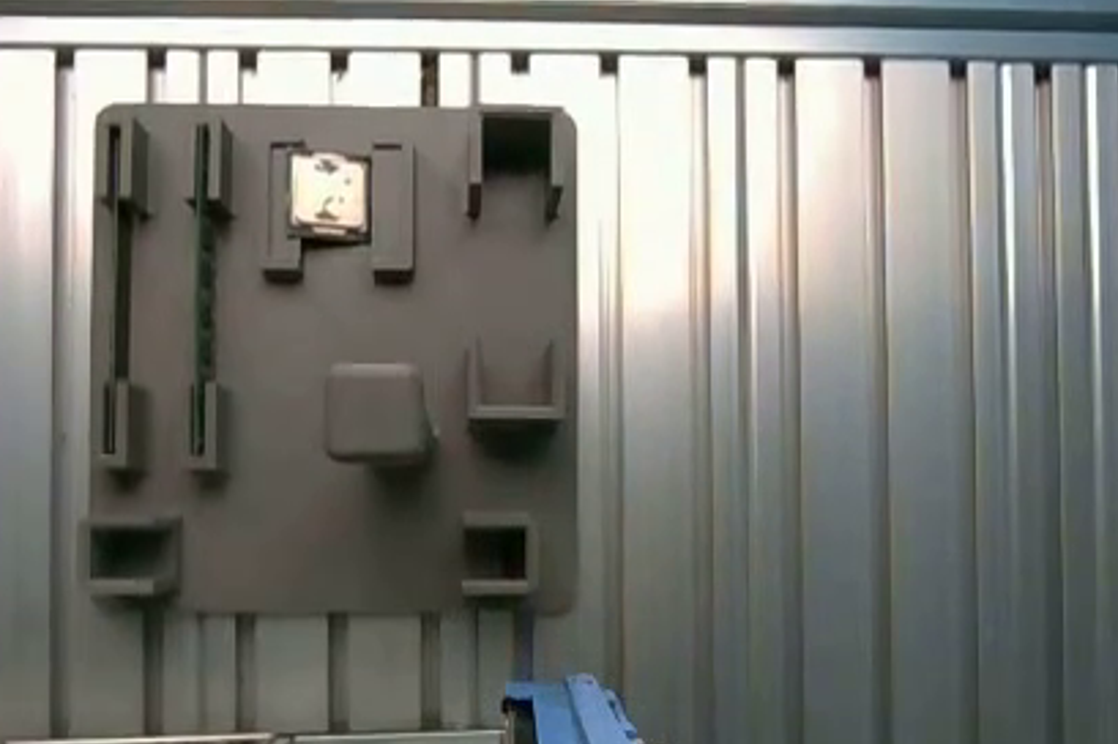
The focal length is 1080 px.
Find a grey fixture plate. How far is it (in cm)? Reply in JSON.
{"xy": [337, 403], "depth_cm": 32.4}
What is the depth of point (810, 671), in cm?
47.6
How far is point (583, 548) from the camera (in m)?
0.473
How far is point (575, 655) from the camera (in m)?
0.471
